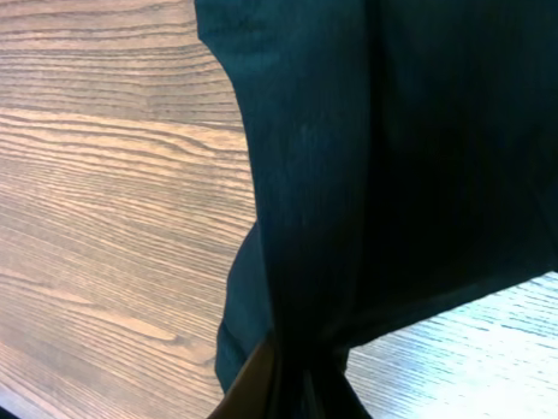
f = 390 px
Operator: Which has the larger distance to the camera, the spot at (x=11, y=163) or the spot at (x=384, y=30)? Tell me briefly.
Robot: It would be the spot at (x=11, y=163).
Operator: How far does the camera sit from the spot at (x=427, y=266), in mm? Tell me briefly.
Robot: Depth: 181 millimetres.
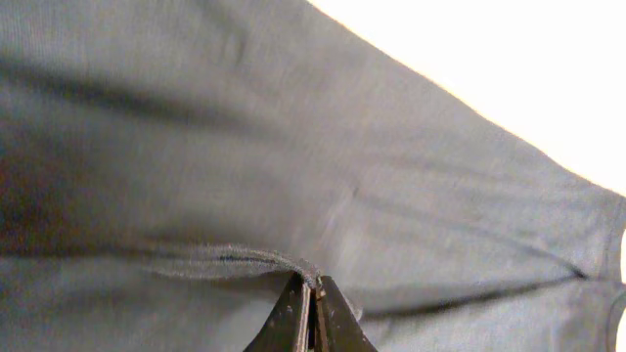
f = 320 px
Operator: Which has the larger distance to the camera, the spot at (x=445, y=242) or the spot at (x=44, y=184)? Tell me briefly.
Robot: It would be the spot at (x=445, y=242).
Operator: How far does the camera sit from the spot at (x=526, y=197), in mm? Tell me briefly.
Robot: Depth: 285 millimetres.
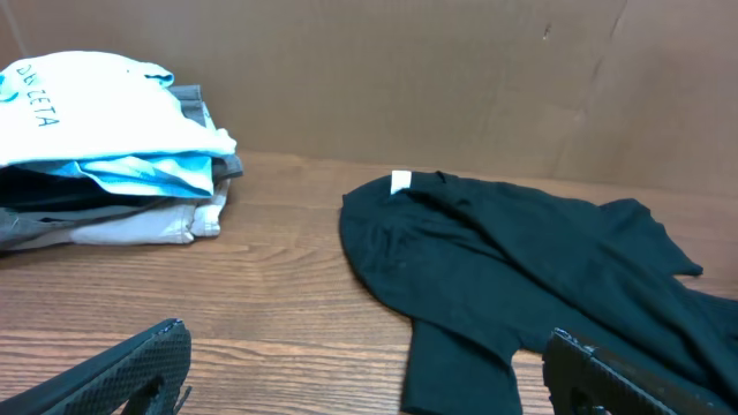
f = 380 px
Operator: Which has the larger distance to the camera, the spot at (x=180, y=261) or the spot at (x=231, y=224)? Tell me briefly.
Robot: It would be the spot at (x=231, y=224).
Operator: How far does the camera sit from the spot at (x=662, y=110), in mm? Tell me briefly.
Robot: Depth: 596 millimetres.
